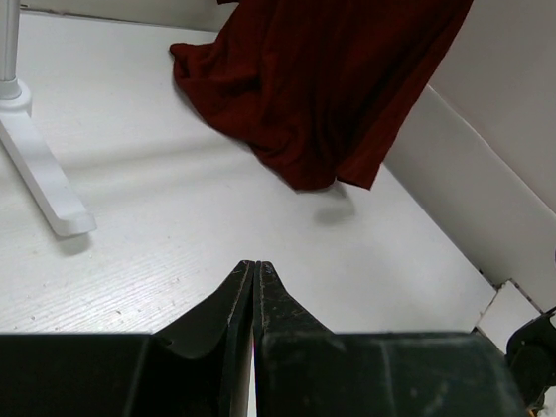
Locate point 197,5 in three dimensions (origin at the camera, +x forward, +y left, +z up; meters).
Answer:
(0.745, 0.154, 0.385)

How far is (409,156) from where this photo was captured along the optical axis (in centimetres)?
78.9

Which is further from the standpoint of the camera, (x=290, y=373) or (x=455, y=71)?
(x=455, y=71)

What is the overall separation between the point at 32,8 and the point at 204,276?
48.2cm

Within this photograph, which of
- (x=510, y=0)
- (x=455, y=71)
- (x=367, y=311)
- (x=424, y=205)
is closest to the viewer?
(x=367, y=311)

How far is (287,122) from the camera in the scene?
23.71 inches

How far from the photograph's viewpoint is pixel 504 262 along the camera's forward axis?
71.8 centimetres

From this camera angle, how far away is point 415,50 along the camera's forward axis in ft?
1.668

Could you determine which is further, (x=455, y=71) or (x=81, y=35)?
(x=455, y=71)

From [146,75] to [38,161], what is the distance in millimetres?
257

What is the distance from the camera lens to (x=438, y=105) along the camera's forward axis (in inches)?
28.78

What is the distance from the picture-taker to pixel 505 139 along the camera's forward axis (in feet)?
2.215

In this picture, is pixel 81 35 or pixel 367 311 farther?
pixel 81 35

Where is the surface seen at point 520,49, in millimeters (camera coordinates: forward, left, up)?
(633, -387, 253)

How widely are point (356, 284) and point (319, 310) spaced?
0.085m

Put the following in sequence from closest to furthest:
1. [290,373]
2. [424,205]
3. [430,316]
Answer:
[290,373], [430,316], [424,205]

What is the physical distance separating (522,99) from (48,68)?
2.323 feet

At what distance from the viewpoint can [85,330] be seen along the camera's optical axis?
0.314m

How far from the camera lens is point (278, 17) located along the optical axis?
566mm

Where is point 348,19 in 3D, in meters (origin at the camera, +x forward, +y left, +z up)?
(0.532, -0.095, 0.254)

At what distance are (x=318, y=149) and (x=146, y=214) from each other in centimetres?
30.2

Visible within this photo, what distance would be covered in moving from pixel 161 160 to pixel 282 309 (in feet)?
1.389

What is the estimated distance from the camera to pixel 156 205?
43.4 centimetres
